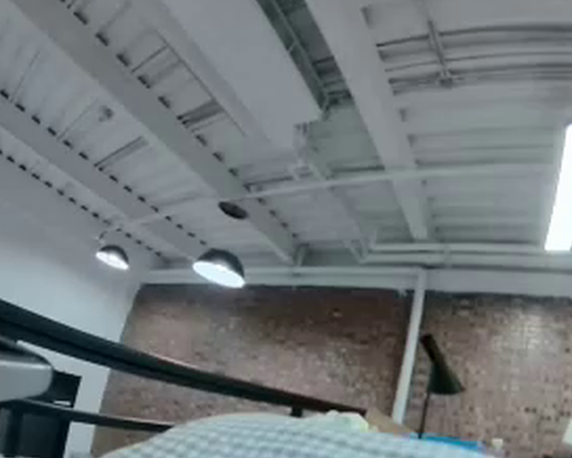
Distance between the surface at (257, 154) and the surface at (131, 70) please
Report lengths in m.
1.347
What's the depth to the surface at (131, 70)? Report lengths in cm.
271.0
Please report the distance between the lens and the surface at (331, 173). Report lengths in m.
2.955
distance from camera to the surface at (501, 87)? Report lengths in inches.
68.5
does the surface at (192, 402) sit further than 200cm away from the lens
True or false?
true
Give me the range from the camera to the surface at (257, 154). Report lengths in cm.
321.2
